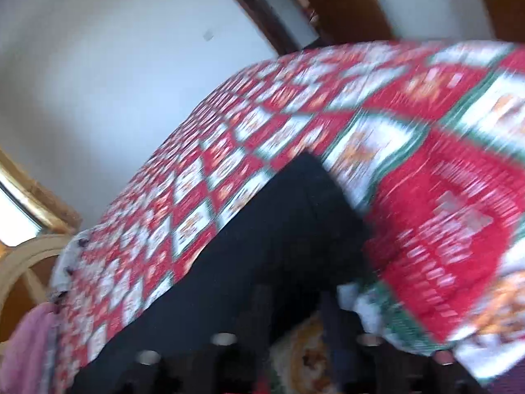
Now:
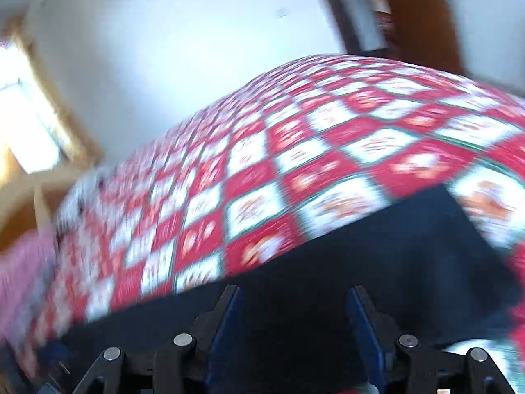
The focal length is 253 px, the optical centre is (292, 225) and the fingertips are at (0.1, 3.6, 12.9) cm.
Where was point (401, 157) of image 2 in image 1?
[296, 140]
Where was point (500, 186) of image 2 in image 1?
[369, 131]
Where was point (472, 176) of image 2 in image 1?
[347, 133]
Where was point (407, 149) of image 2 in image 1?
[302, 130]
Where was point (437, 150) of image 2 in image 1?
[324, 122]
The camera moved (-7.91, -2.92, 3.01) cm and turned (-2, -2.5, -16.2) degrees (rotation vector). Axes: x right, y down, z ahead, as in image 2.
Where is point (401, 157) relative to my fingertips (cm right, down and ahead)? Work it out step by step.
In image 1: (296, 140)
Lens distortion: too large to triangulate
Depth ~ 26.9 cm
Right of the camera ~ 12.7 cm
Down from the camera ~ -7.9 cm
Offset = (right, down, depth) - fingertips = (12.7, -7.9, 26.9) - (0.1, 3.6, 12.9) = (12.6, -11.5, 14.0) cm
Between the fingers? no
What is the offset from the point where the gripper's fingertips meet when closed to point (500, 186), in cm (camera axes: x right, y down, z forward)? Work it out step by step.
In image 1: (369, 131)
Lens distortion: too large to triangulate
Depth ~ 15.1 cm
Right of the camera ~ 16.8 cm
Down from the camera ~ -3.1 cm
Offset = (right, down, depth) - fingertips = (16.8, -3.1, 15.1) - (0.1, 3.6, 12.9) = (16.7, -6.7, 2.2) cm
Between the fingers? no
